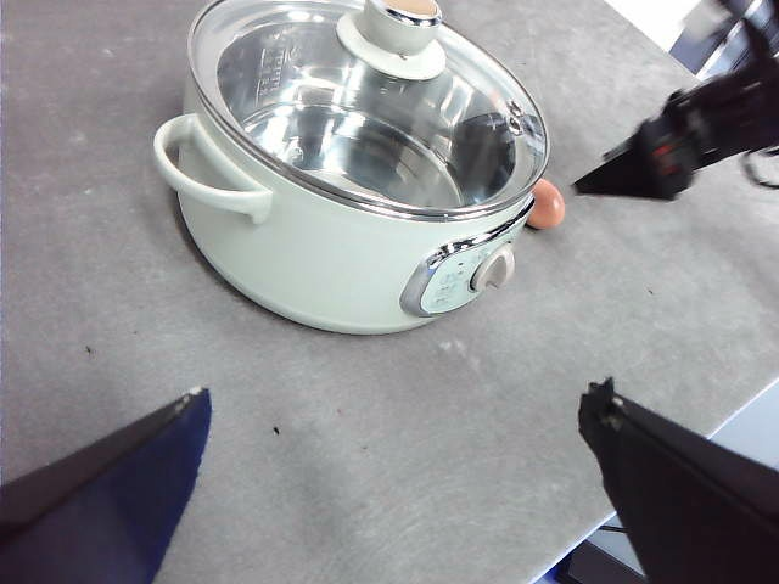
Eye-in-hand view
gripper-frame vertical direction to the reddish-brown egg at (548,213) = down
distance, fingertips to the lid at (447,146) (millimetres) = 369
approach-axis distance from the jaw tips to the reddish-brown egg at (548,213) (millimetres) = 404
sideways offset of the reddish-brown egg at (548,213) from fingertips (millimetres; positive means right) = 142
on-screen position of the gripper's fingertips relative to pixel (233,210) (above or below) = below
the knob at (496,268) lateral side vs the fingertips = right
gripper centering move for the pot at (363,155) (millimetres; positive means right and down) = (-30, -17)
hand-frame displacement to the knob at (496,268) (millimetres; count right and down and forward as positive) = (64, 39, 228)
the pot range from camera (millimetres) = 471
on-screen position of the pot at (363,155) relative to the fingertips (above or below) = above
